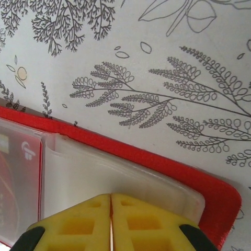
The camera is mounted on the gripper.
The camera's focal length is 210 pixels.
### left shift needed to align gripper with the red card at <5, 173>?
yep

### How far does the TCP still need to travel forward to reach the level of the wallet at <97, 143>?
1.5 centimeters

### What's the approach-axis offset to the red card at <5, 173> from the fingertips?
3.1 centimeters

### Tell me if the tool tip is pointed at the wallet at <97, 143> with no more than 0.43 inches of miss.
nope

